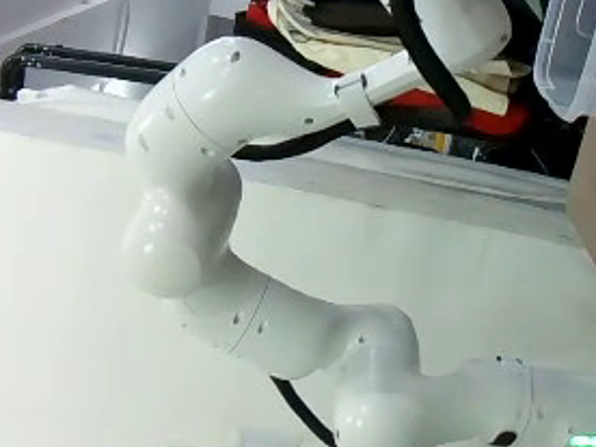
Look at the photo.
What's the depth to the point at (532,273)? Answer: 2.05 m.
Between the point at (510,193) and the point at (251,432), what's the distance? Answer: 1.08 m.
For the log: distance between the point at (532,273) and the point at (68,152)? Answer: 1.30 m.
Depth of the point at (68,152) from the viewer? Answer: 2.05 m.
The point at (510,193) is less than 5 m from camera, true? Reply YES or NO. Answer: YES.
